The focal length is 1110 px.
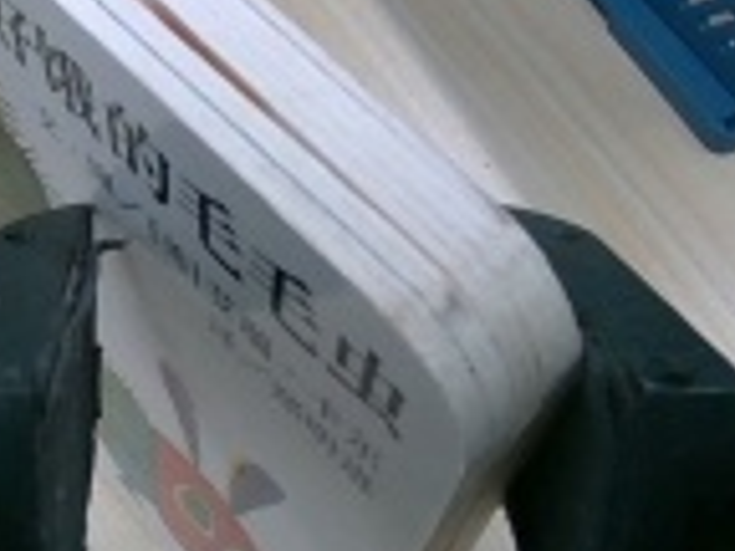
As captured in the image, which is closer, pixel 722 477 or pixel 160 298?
pixel 722 477

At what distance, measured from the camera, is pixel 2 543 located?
0.235 ft

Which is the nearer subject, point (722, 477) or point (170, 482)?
point (722, 477)

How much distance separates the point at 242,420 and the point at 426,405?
3.5 centimetres

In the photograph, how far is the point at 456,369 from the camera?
0.077m

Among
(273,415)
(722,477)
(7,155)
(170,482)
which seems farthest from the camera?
(170,482)

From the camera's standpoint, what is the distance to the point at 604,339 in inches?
3.23

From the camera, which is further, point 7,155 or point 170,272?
point 7,155

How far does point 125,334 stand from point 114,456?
5.0 centimetres

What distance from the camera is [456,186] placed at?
0.270ft

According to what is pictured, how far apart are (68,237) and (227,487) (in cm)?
5.1

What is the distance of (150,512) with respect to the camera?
18.1cm

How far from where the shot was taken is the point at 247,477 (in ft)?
0.405

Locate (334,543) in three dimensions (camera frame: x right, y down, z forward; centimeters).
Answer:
(-0.4, 2.6, 10.8)

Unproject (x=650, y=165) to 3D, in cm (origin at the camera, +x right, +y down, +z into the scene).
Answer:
(5.5, -2.2, 23.3)

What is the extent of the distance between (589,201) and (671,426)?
15.5 centimetres

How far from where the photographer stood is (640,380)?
0.077 meters

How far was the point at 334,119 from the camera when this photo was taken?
0.083 meters

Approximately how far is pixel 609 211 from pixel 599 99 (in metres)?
0.028

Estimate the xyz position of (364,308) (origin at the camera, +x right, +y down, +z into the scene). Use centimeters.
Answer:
(0.0, 0.2, 7.8)

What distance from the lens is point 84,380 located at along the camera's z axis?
8.6 centimetres

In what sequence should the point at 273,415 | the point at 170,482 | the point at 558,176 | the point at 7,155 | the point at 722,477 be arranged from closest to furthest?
the point at 722,477
the point at 273,415
the point at 7,155
the point at 170,482
the point at 558,176

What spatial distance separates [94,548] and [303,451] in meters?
0.102
